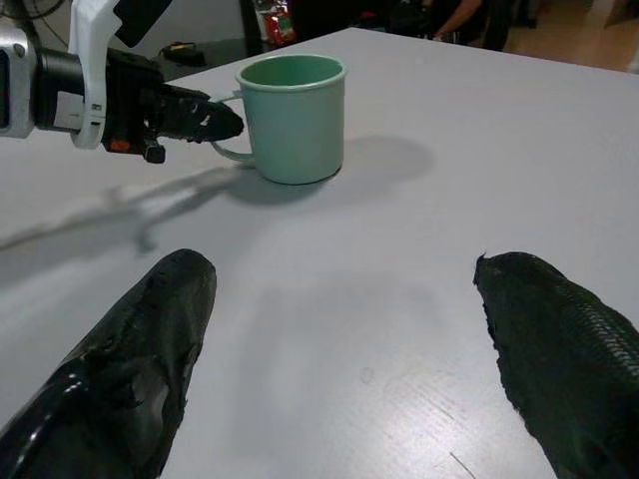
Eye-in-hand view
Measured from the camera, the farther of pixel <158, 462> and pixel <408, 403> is pixel <408, 403>.
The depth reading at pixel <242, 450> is 17.0 cm.
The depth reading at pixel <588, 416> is 6.3 cm.
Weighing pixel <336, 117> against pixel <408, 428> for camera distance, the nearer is pixel <408, 428>.
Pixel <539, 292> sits 7.7 cm from the camera.
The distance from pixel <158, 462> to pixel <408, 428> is 13.0 cm.
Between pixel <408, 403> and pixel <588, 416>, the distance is 12.8 cm.
